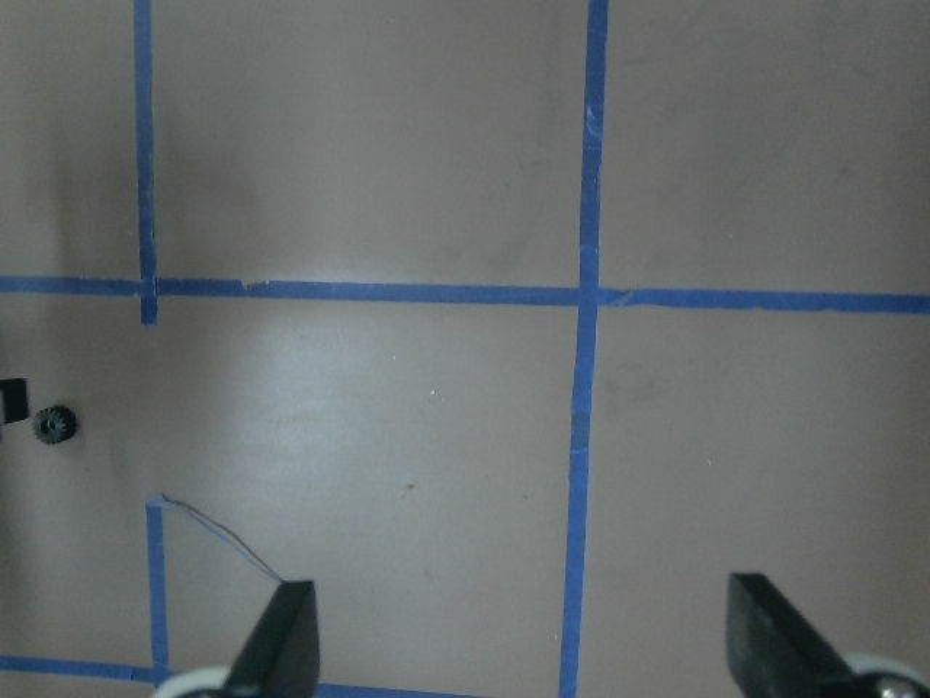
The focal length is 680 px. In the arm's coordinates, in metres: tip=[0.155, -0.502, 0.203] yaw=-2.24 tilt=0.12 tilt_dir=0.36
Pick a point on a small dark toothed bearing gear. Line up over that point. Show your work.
Small dark toothed bearing gear: pixel (53, 422)
Spot straight below the gripper: (530, 433)
Gap right in the picture ≈ -0.280 m
Gap up in the picture ≈ 0.008 m
Picture right, in the arm's axes = (cos(yaw), sin(yaw)) = (cos(-2.24), sin(-2.24)) = (-0.620, -0.784)
Picture up, in the arm's axes = (-sin(yaw), cos(yaw)) = (0.784, -0.620)
Move = gap right × picture right + gap up × picture up = -0.280 × (-0.620, -0.784) + 0.008 × (0.784, -0.620) = (0.180, 0.215) m
Goal = tip + move = (0.155, -0.502) + (0.180, 0.215) = (0.335, -0.287) m
Distance to move = √(0.180² + 0.215²) = 0.280 m
Lined up before the move (within 0.02 m)? 0.280 ≥ 0.02, so no
